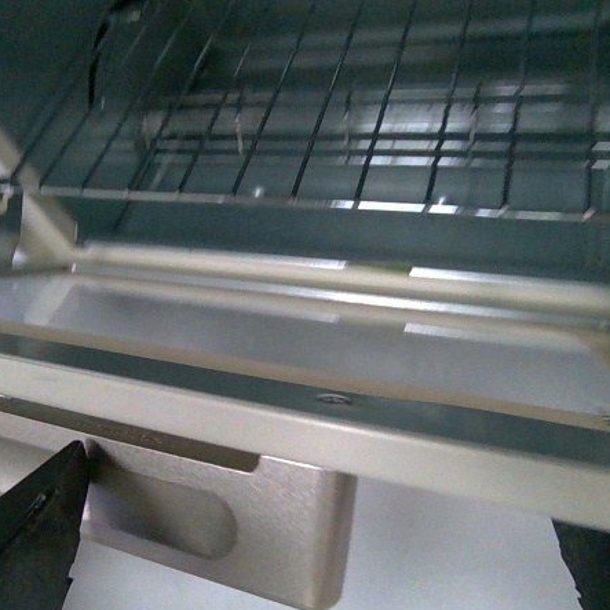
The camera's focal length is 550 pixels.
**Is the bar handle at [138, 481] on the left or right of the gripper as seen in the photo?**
left

